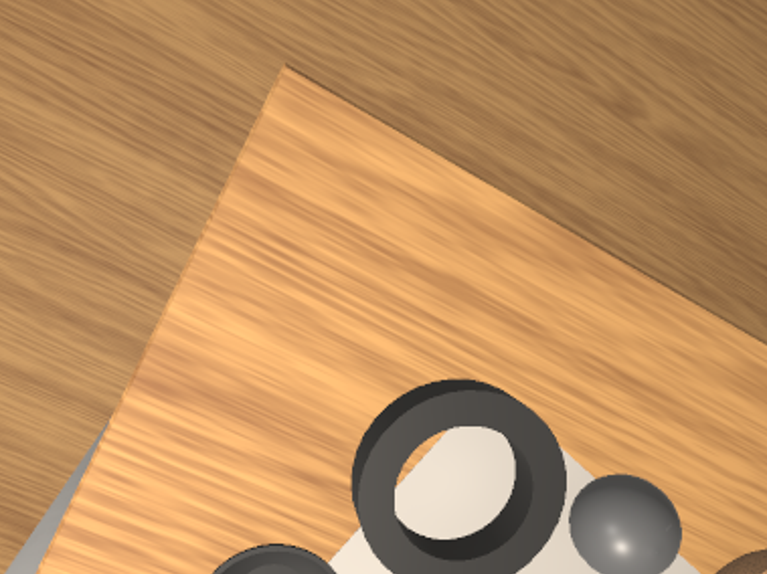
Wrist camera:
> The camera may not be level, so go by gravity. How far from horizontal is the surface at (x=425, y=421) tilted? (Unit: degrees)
0 deg.
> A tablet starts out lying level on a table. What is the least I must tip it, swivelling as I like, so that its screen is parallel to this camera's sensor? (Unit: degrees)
13 deg.
